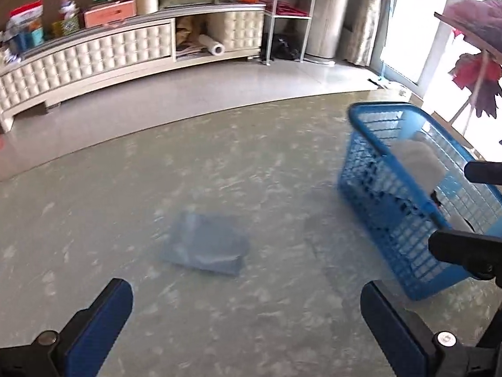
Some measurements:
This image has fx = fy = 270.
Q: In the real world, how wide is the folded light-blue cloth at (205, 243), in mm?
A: 100 mm
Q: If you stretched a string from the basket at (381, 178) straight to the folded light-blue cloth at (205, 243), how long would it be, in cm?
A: 22.5 cm
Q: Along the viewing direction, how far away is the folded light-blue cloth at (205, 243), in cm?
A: 31.7 cm
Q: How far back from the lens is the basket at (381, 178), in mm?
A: 295 mm
